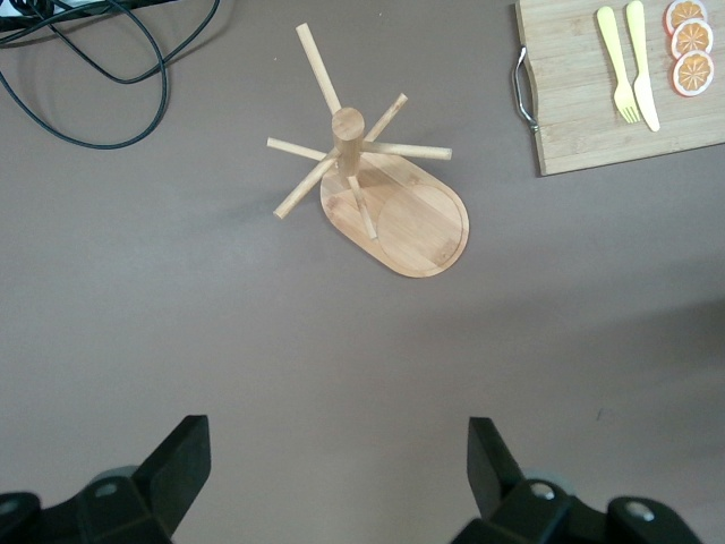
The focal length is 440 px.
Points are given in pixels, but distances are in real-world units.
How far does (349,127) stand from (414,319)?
0.357 meters

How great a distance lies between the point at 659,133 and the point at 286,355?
60.9 cm

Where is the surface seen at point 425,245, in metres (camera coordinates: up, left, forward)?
(0.044, -0.082, 0.610)

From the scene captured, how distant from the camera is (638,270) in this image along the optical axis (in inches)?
25.00

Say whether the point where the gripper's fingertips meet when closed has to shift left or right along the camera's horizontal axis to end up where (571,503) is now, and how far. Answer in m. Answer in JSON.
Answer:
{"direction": "right", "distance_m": 0.059}

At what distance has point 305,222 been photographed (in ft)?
2.009

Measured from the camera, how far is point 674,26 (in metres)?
0.591

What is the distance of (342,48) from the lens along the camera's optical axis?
0.598 m

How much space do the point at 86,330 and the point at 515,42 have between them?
721 mm

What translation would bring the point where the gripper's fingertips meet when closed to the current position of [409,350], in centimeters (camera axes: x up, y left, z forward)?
(-4.3, -7.3, 46.6)

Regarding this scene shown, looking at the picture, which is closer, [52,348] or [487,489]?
[487,489]

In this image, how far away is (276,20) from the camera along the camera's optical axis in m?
0.592

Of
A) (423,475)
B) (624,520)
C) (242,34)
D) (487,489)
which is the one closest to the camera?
(624,520)

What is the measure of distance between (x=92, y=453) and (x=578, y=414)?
709mm

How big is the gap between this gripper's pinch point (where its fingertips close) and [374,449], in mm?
511

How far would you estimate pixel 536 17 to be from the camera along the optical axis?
1.931ft

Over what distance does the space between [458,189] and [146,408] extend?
0.540m

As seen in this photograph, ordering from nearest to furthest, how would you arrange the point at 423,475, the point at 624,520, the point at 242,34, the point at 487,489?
the point at 624,520, the point at 487,489, the point at 242,34, the point at 423,475

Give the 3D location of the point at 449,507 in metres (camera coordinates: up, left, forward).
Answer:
(-0.342, -0.124, 0.649)

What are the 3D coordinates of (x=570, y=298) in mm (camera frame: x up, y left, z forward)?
(-31, -296, 634)

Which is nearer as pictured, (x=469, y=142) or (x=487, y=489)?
(x=487, y=489)

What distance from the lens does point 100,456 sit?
24.54 inches

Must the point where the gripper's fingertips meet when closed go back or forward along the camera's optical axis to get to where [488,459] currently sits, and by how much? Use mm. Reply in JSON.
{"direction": "back", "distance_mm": 40}

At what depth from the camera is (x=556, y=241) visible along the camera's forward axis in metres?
0.628

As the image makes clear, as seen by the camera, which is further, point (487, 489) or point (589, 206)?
point (589, 206)

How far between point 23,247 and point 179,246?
0.213 metres

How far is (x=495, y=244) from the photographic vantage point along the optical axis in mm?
624
